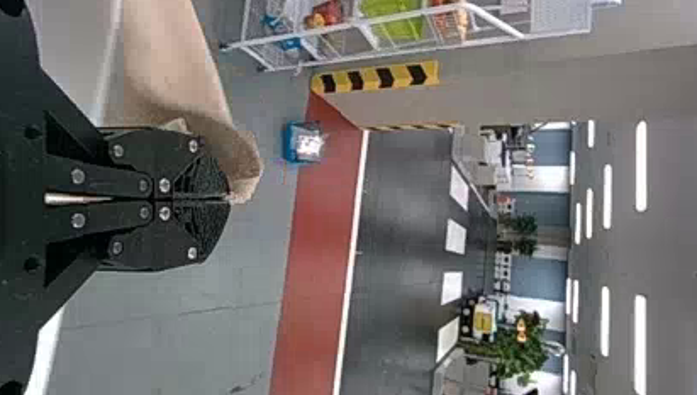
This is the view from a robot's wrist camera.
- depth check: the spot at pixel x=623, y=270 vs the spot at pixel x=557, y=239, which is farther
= spot at pixel x=557, y=239
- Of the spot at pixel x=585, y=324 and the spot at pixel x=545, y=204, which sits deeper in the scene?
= spot at pixel x=545, y=204
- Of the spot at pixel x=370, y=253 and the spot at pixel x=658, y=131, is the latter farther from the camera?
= Yep.
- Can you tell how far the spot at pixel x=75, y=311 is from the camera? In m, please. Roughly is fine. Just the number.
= 1.2
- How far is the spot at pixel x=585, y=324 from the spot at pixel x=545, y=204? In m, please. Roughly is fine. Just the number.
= 4.3
